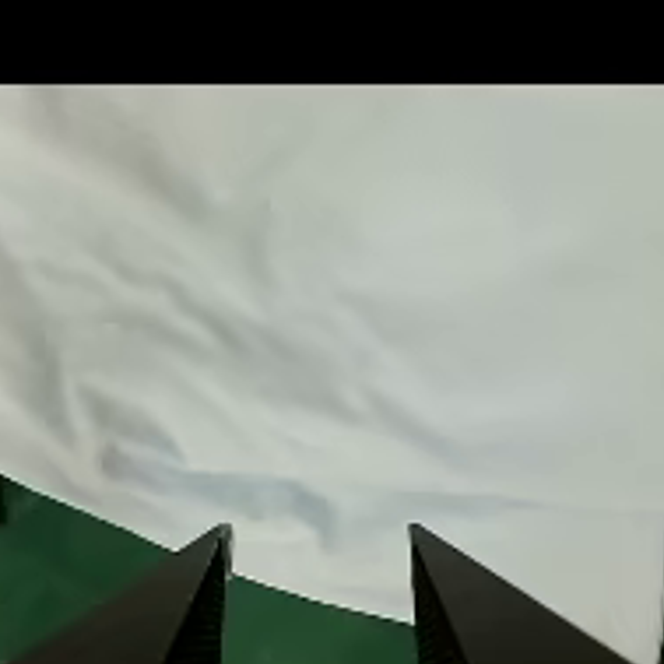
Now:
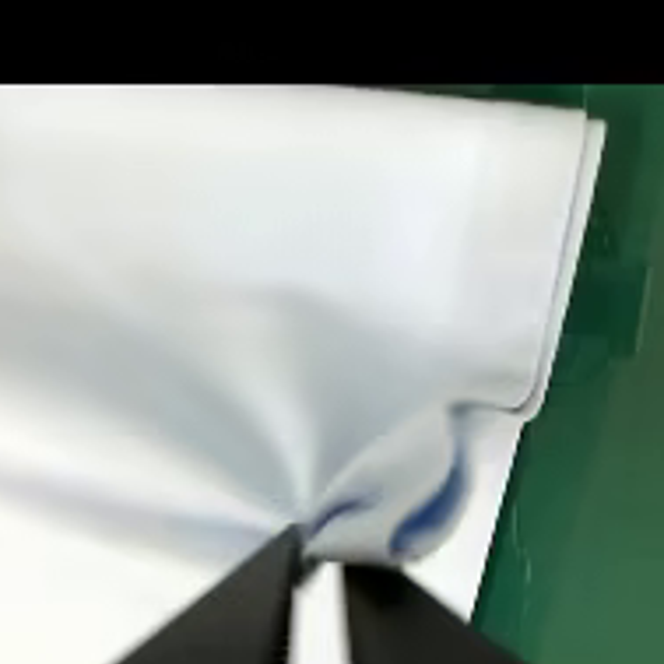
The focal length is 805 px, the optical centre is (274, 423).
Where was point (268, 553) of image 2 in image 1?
on the gripper
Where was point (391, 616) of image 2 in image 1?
on the gripper
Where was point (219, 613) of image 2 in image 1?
on the gripper
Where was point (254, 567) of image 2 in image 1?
on the gripper
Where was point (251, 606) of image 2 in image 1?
on the gripper
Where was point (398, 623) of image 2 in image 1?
on the gripper
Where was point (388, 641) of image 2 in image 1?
on the gripper
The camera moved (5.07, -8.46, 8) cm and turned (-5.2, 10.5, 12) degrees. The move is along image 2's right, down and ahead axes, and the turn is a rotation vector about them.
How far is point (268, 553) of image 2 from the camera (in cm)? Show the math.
In image 1: it moves with the camera, so can't triangulate
Depth by eye ≈ 17.7 cm
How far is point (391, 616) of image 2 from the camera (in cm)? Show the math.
In image 1: it moves with the camera, so can't triangulate
Depth by eye ≈ 14.4 cm
